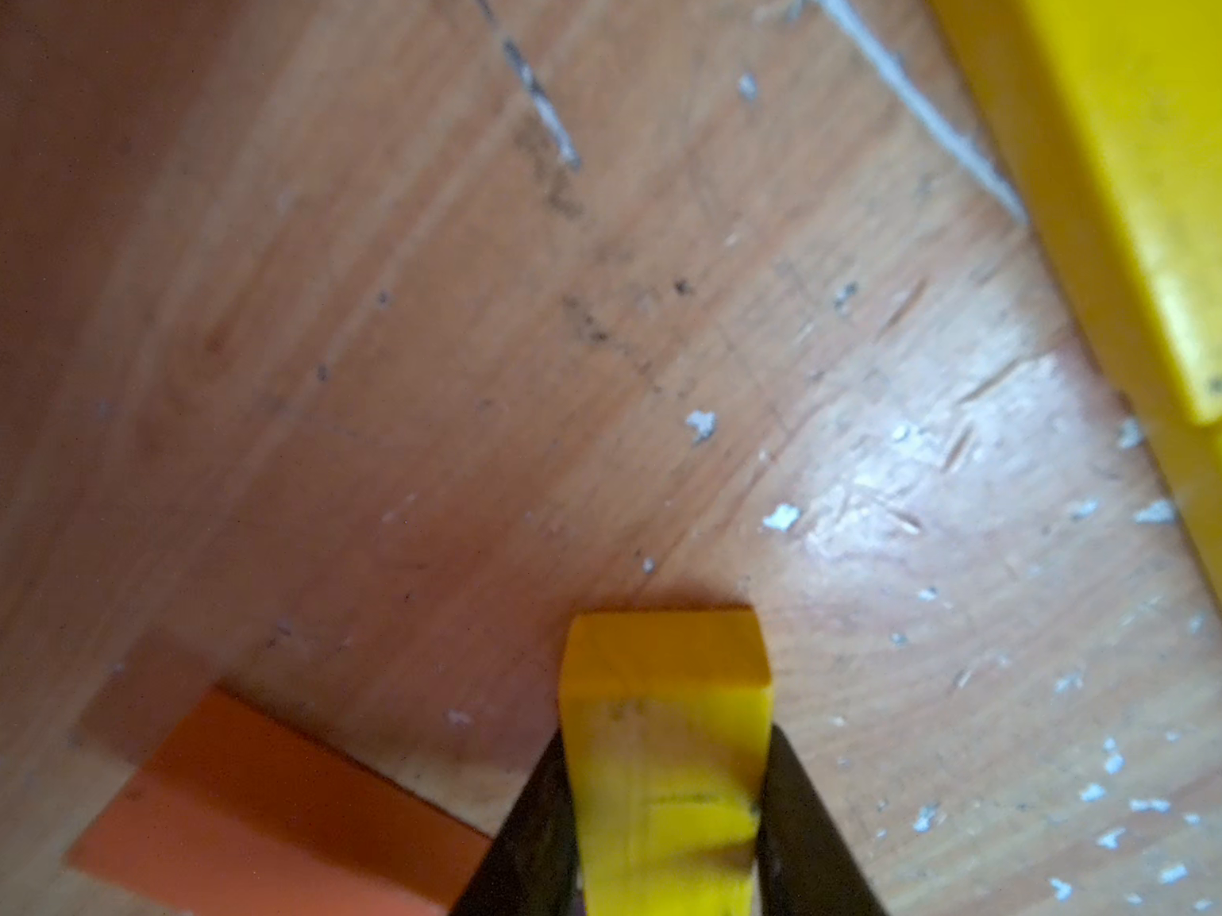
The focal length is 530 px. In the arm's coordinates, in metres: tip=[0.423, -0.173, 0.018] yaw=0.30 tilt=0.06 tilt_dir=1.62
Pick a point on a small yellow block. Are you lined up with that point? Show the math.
Small yellow block: at (667, 699)
Where the gripper would land: (668, 752)
Offset right in the image ≈ 0.000 m
Offset up in the image ≈ 0.027 m
Image right, in the arm's axes = (cos(yaw), sin(yaw)) = (cos(0.30), sin(0.30)) = (0.955, 0.296)
Image up, in the arm's axes = (-sin(yaw), cos(yaw)) = (-0.296, 0.955)
Move = offset right × image right + offset up × image up = 0.000 × (0.955, 0.296) + 0.027 × (-0.296, 0.955) = (-0.008, 0.026) m
Goal = tip + move = (0.423, -0.173) + (-0.008, 0.026) = (0.415, -0.147) m
Distance to move = √((-0.008)² + 0.026²) = 0.027 m
Lined up (within 0.02 m)? 0.027 ≥ 0.02, so no
